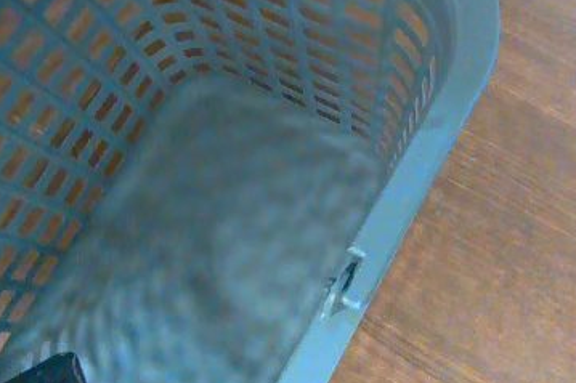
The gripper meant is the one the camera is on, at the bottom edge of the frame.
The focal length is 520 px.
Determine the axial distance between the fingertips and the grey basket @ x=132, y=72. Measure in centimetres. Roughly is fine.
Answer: 39 centimeters.
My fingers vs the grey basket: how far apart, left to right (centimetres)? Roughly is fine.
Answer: Left: 19 centimeters.
